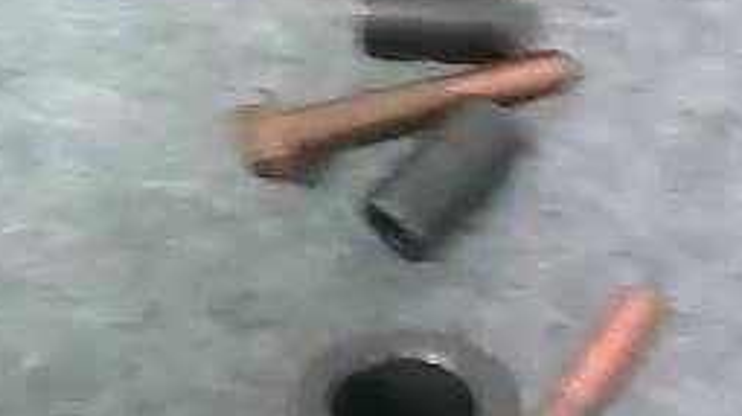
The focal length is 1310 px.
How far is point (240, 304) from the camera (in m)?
0.28
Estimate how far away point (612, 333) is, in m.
0.26
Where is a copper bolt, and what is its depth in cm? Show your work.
Position in the image: (286, 138)
Endpoints: (244, 146), (562, 88)
Span in the image = sqrt((562 - 244)^2 + (146 - 88)^2) = 323 px
Actual span: about 7.2 cm
Depth = focal length * actual span / span in the image = 1310 * 7.2 / 323 = 29.2 cm
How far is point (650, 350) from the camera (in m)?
0.27
